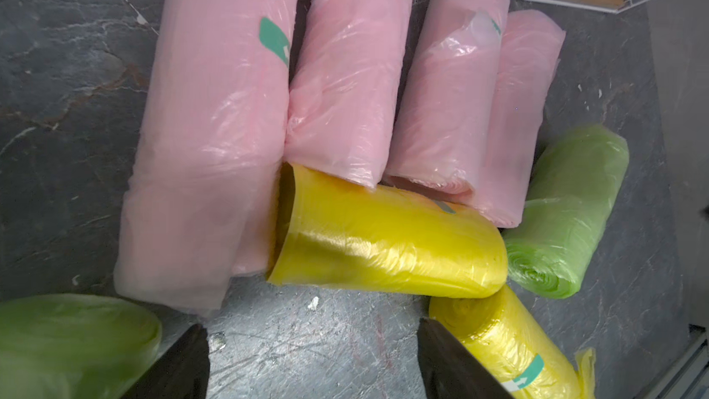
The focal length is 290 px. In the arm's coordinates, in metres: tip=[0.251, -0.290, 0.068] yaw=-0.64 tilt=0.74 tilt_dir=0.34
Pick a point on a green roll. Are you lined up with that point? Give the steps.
Green roll: pixel (577, 174)
Where the gripper would land if lowered vertically: (267, 301)
Offset right in the image ≈ 0.223 m
Offset up in the image ≈ 0.069 m
Image right, in the arm's axes = (cos(yaw), sin(yaw)) = (cos(-0.64), sin(-0.64)) = (0.802, -0.597)
Image up, in the arm's axes = (-sin(yaw), cos(yaw)) = (0.597, 0.802)
Move = offset right · image right + offset up · image up = 0.223 · (0.802, -0.597) + 0.069 · (0.597, 0.802) = (0.220, -0.078) m
Goal = tip + move = (0.251, -0.290) + (0.220, -0.078) = (0.471, -0.368) m
Distance to move = √(0.220² + (-0.078)²) = 0.233 m
Lined up (within 0.02 m)? 0.233 ≥ 0.02, so no
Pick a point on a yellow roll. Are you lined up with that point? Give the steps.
Yellow roll: pixel (382, 239)
Where the gripper would land if lowered vertically: (267, 301)
Offset right in the image ≈ 0.032 m
Offset up in the image ≈ 0.030 m
Image right, in the arm's axes = (cos(yaw), sin(yaw)) = (cos(-0.64), sin(-0.64)) = (0.802, -0.597)
Image up, in the arm's axes = (-sin(yaw), cos(yaw)) = (0.597, 0.802)
Move = offset right · image right + offset up · image up = 0.032 · (0.802, -0.597) + 0.030 · (0.597, 0.802) = (0.044, 0.005) m
Goal = tip + move = (0.251, -0.290) + (0.044, 0.005) = (0.295, -0.285) m
Distance to move = √(0.044² + 0.005²) = 0.044 m
Lined up (within 0.02 m)? 0.044 ≥ 0.02, so no
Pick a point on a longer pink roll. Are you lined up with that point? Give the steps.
Longer pink roll: pixel (212, 131)
Where the gripper would land if lowered vertically: (267, 301)
Offset right in the image ≈ -0.035 m
Offset up in the image ≈ 0.065 m
Image right, in the arm's axes = (cos(yaw), sin(yaw)) = (cos(-0.64), sin(-0.64)) = (0.802, -0.597)
Image up, in the arm's axes = (-sin(yaw), cos(yaw)) = (0.597, 0.802)
Move = offset right · image right + offset up · image up = -0.035 · (0.802, -0.597) + 0.065 · (0.597, 0.802) = (0.011, 0.073) m
Goal = tip + move = (0.251, -0.290) + (0.011, 0.073) = (0.262, -0.217) m
Distance to move = √(0.011² + 0.073²) = 0.074 m
Lined up (within 0.02 m)? 0.074 ≥ 0.02, so no
